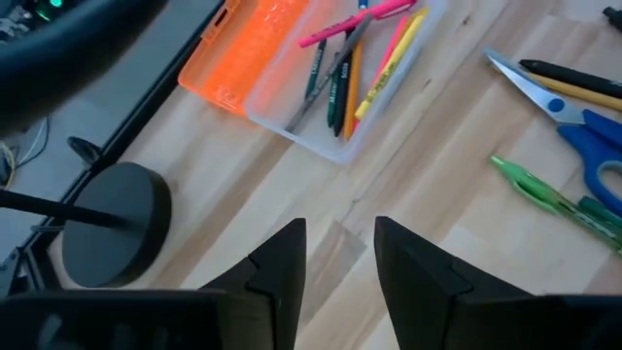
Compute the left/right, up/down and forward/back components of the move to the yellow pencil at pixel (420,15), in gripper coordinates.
Right by 9.3 centimeters, then up by 10.1 centimeters, then forward by 24.3 centimeters.

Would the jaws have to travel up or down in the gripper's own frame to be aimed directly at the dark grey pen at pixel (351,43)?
Up.

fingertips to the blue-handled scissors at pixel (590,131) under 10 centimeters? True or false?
False.

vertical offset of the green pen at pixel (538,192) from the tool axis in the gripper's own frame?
Down by 3.3 centimeters.

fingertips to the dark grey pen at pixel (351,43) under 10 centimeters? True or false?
False.

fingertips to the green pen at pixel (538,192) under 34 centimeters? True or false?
True.

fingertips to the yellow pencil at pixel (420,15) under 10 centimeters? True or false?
False.

